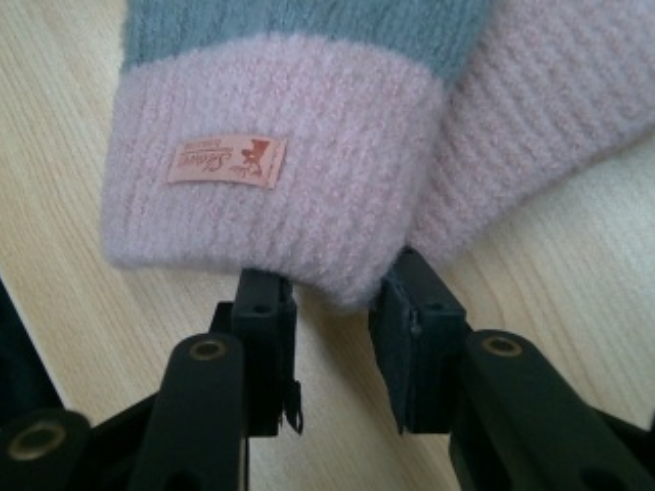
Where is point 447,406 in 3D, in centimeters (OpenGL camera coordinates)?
(2.0, -2.7, -7.6)

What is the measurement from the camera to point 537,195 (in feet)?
0.365

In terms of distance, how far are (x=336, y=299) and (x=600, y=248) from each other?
0.233 ft

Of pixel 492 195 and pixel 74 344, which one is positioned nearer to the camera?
pixel 492 195

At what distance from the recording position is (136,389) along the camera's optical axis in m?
0.126

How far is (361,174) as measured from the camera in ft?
0.311

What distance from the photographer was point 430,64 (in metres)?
0.095

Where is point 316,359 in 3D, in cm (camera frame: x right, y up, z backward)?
(-0.3, -3.0, -11.9)

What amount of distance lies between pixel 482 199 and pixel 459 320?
0.046 meters

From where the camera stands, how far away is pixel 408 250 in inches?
4.16

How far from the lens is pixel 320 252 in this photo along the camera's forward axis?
3.81 inches

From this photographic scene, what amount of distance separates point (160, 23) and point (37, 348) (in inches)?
4.04

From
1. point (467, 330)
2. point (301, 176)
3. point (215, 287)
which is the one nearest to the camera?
point (467, 330)

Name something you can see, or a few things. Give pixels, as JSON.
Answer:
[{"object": "pink cuff", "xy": [269, 193]}]

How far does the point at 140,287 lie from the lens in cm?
12.6

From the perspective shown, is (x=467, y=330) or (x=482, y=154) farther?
(x=482, y=154)

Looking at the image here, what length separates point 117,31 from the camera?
129 mm
